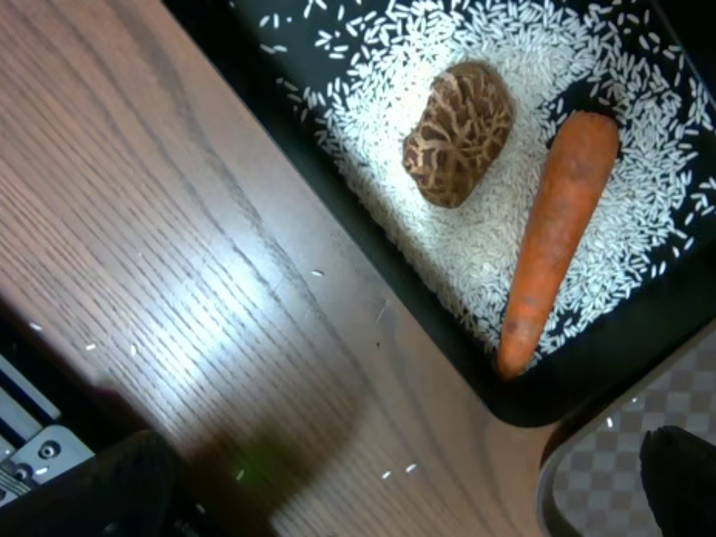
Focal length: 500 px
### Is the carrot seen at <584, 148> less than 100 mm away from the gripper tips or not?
No.

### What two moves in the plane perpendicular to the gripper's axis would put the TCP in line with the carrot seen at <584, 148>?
7.8 cm to the right / 2.7 cm up.

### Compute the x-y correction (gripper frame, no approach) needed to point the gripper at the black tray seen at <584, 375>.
9.2 cm to the right / 8.8 cm down.

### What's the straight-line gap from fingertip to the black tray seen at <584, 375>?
19.1 cm.

